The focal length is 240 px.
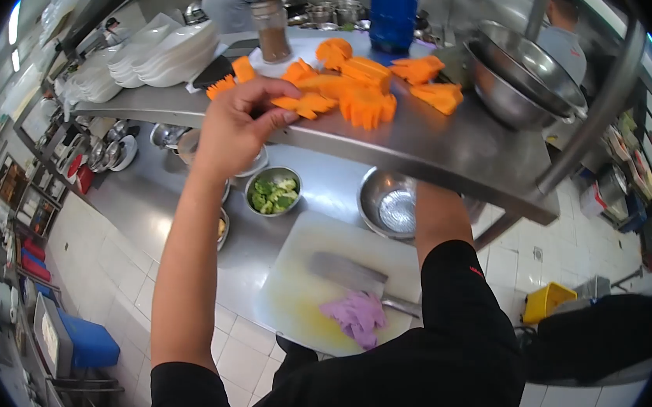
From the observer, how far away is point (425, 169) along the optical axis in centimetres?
22.6

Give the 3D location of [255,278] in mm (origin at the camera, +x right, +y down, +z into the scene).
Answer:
(-199, 212, 630)

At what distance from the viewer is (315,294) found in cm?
56.9

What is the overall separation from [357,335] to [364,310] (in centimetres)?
6.6

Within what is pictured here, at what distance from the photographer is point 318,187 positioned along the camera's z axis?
78.3 cm

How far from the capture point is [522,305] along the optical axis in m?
1.198

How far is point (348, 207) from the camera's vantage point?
2.443ft

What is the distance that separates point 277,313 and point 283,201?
31.7cm

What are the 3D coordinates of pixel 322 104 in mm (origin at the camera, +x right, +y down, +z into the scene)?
(-4, -102, 230)

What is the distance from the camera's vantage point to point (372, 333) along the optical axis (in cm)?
48.8

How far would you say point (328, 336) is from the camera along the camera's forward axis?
518 millimetres

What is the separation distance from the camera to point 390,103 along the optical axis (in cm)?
22.3

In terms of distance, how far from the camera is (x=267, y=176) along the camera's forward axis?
2.447 ft

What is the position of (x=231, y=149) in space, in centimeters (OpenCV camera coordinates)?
(-8.8, -5.1, 20.8)

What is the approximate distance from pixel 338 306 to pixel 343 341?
0.090m

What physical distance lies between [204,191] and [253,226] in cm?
53.0
